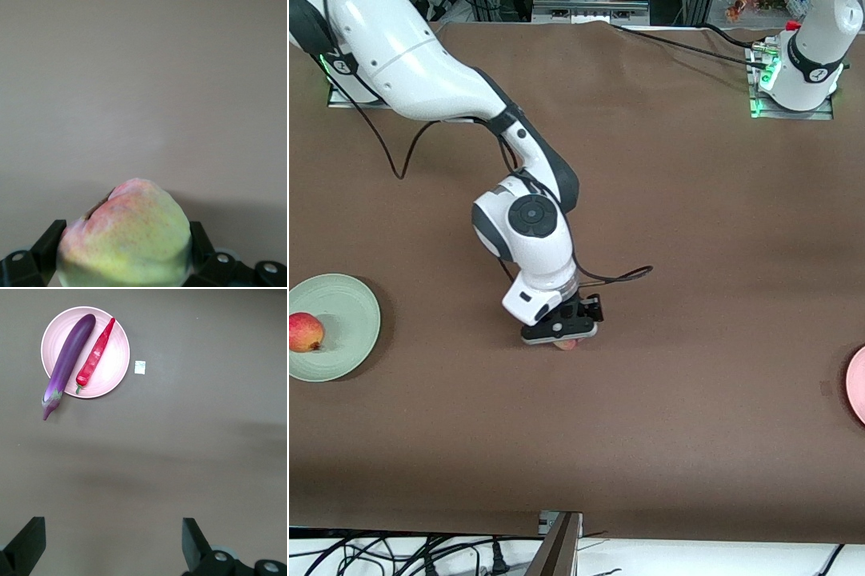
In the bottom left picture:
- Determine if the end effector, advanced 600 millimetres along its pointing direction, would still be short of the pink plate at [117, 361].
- No
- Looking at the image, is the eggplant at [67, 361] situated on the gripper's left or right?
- Left
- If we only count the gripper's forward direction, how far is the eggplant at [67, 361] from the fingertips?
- Around 13.9 inches
